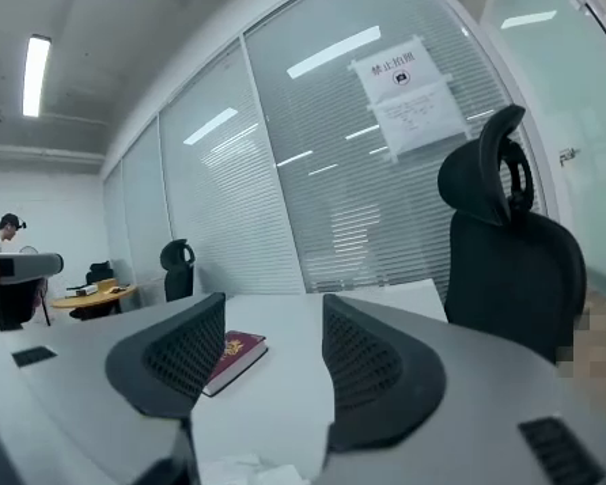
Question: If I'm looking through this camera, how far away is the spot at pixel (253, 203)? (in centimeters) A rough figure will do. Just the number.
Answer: 106

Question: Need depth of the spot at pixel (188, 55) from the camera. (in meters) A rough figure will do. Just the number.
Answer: 1.08

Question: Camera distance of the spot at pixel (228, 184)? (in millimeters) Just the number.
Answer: 1115

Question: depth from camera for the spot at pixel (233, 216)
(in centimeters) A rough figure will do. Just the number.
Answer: 115

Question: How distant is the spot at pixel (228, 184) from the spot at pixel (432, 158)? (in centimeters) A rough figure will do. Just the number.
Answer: 102

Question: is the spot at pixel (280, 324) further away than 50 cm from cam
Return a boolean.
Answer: true

